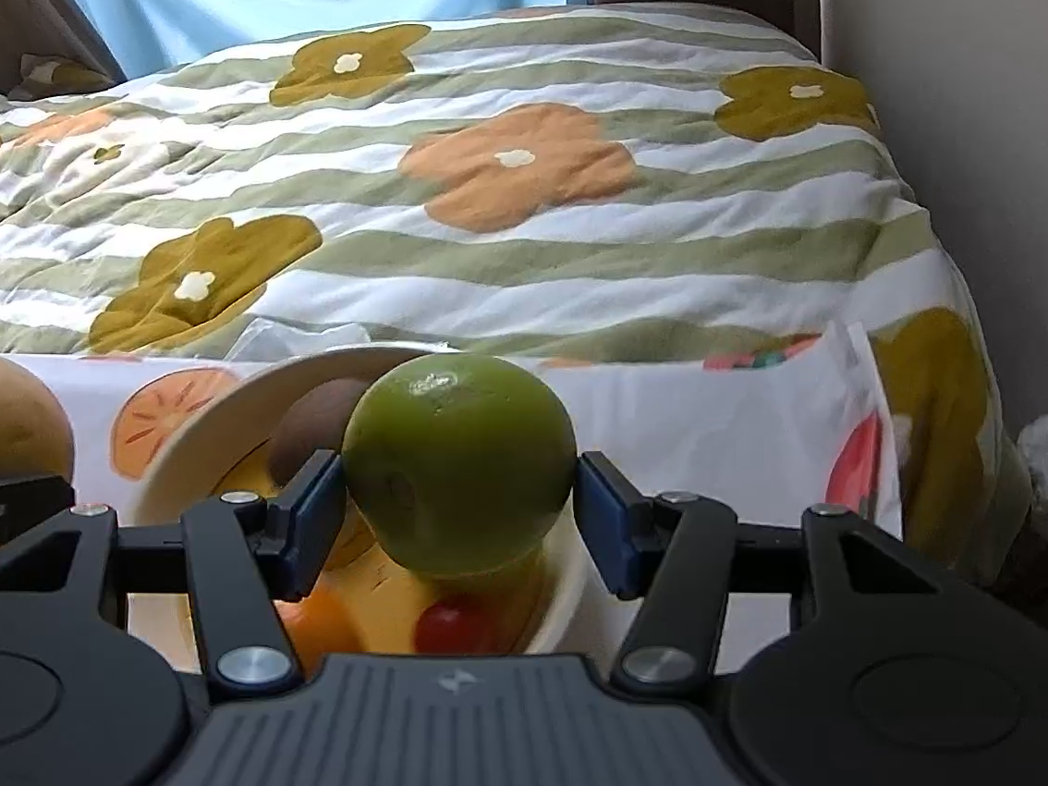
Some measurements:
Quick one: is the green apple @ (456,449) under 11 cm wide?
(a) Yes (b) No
a
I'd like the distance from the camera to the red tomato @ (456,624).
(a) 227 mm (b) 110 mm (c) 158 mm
a
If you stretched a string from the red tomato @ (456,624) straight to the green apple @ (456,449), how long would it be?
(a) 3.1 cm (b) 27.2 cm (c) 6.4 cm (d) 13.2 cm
d
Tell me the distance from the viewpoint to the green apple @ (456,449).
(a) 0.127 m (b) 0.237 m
a
